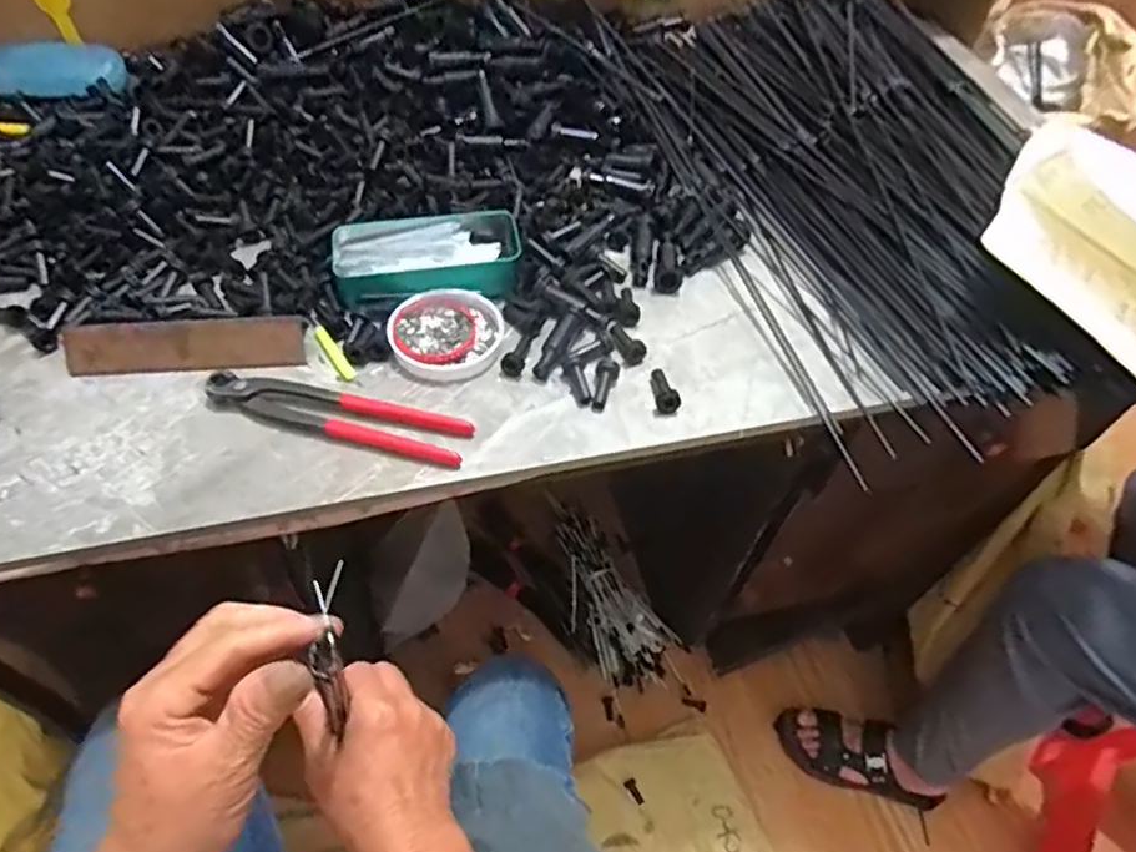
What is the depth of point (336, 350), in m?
0.561
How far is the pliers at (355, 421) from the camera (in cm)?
52.6
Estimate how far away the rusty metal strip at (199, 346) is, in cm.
56.1
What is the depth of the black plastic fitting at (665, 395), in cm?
53.9
